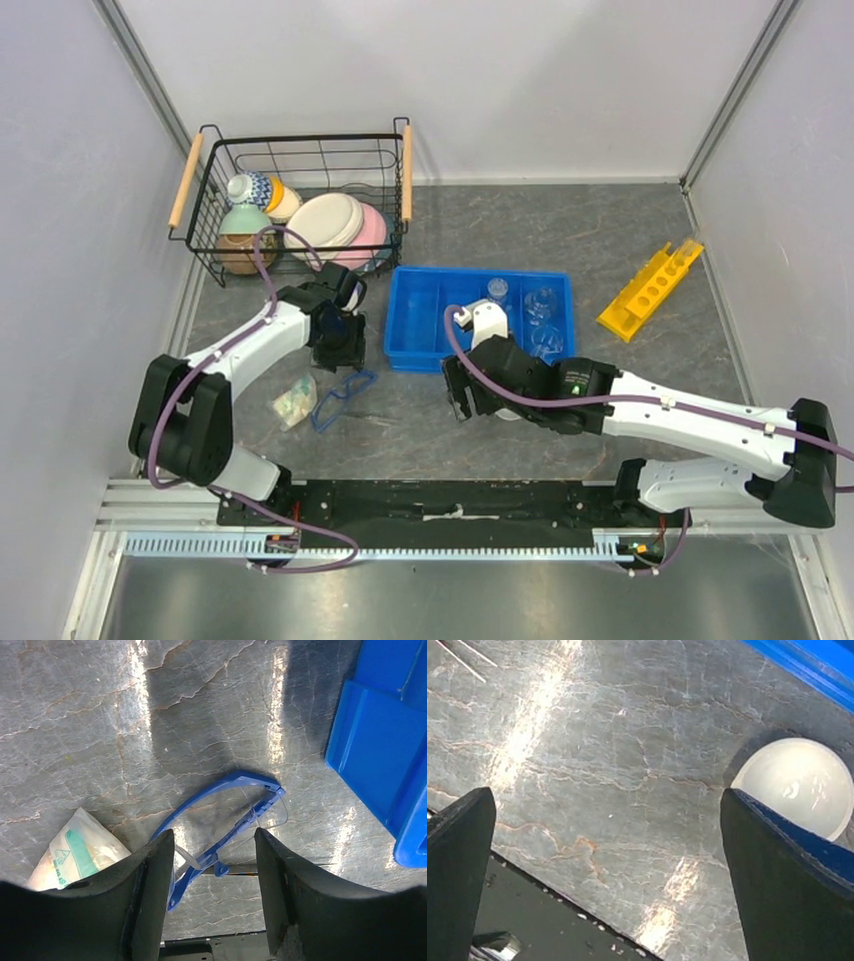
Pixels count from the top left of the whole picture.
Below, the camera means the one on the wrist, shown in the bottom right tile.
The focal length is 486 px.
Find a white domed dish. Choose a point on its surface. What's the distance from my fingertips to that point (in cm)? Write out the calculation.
Where the fingertips would meet: pixel (606, 800), depth: about 14.9 cm
White domed dish: pixel (793, 790), depth: about 27.8 cm
Ahead = object depth - fingertip depth = 27.8 - 14.9 = 12.9 cm
Right of the fingertips: about 10.6 cm
Down from the fingertips: about 1.2 cm
Total distance = sqrt(ahead^2 + right^2 + down^2) = sqrt(12.9^2 + 10.6^2 + 1.2^2) = 16.7 cm
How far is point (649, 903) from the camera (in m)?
0.310
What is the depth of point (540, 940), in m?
0.320
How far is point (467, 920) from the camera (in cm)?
12.2
